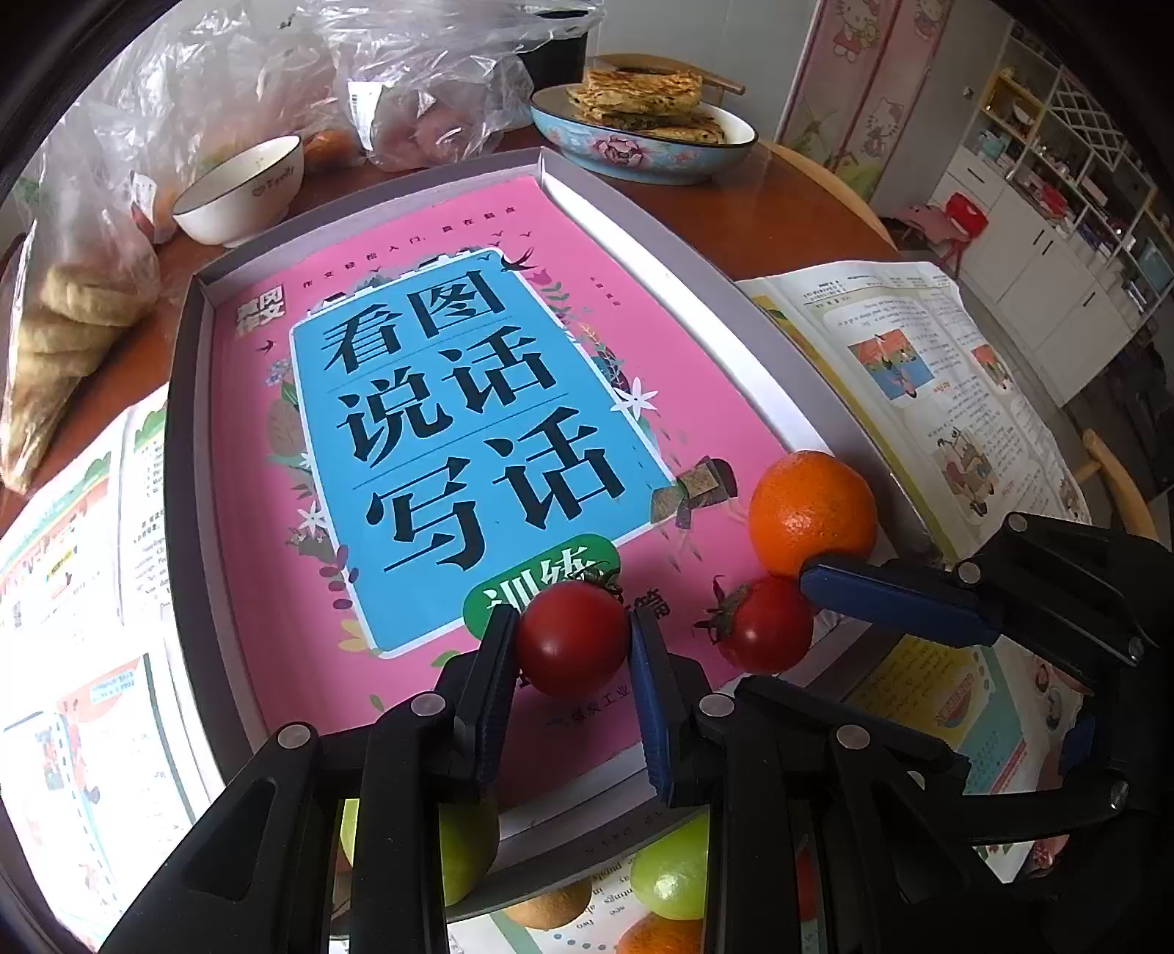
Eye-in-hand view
Prompt: To pick up the red cherry tomato at (572, 630), how wide is it across? A rough figure will do.
Response: 27 millimeters

Prompt: Where along the depth axis is the red cherry tomato at (572, 630), counting from the camera? A rough figure will do.
Response: 105 millimeters

Prompt: In this picture, how far from the camera is the green fruit at (666, 869)? A rough figure will do.
Response: 82 millimeters

